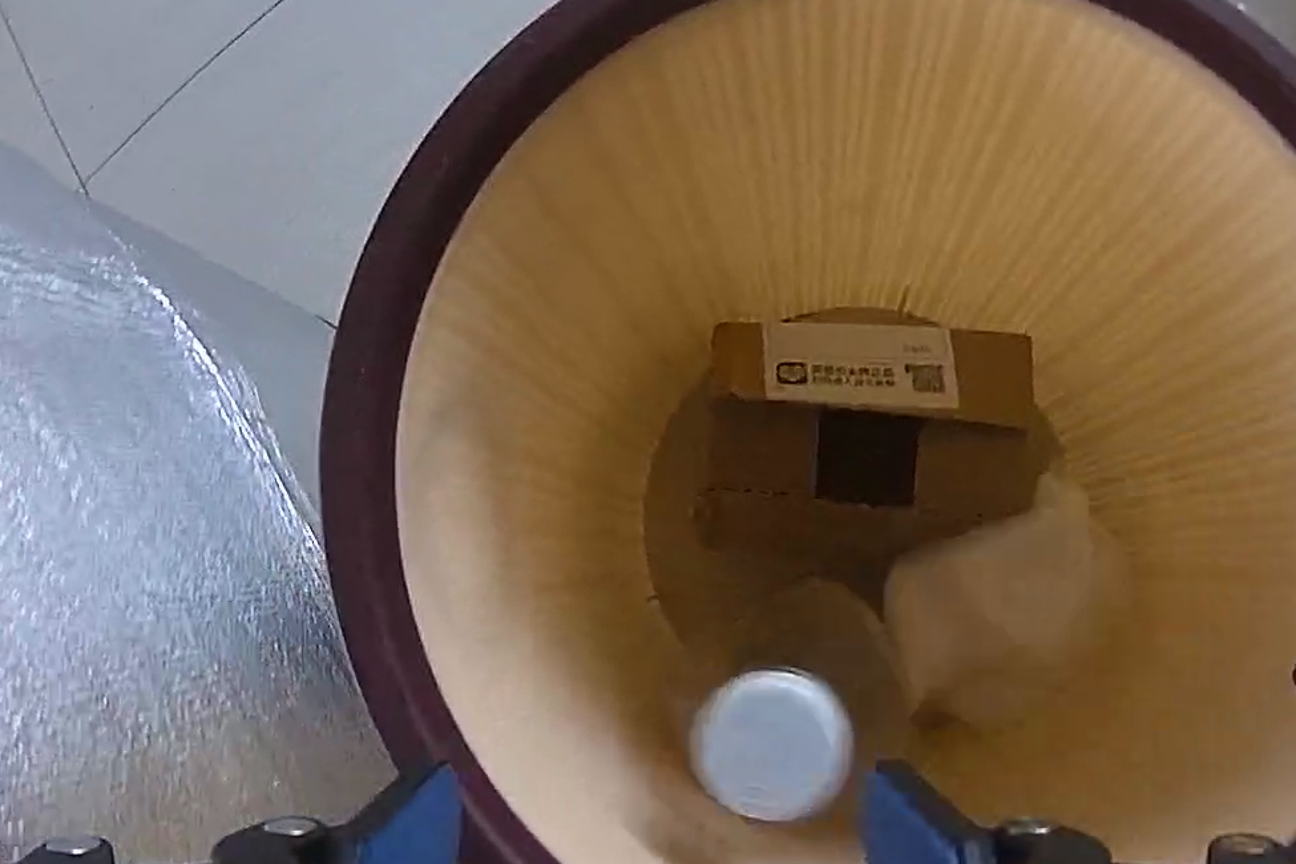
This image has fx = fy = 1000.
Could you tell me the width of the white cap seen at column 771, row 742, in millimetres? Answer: 40 mm
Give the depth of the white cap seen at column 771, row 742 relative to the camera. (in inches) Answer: 9.2 in
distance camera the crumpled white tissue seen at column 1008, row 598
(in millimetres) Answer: 355 mm
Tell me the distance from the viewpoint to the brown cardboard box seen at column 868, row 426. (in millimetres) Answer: 388 mm
